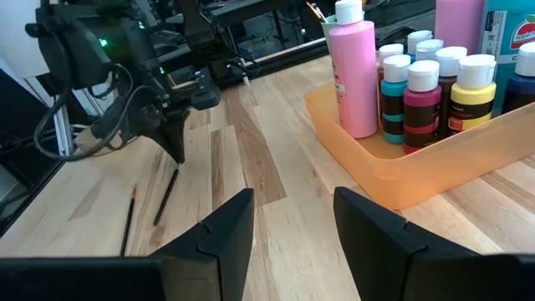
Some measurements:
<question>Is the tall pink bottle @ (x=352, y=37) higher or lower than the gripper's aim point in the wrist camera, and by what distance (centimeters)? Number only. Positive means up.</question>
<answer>6.8</answer>
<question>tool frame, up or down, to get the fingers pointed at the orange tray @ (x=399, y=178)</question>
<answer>down</answer>
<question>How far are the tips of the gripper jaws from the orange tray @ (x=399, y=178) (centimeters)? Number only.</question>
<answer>14.7</answer>
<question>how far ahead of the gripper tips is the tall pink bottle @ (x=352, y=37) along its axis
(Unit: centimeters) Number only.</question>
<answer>21.4</answer>
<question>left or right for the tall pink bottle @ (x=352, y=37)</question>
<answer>right</answer>
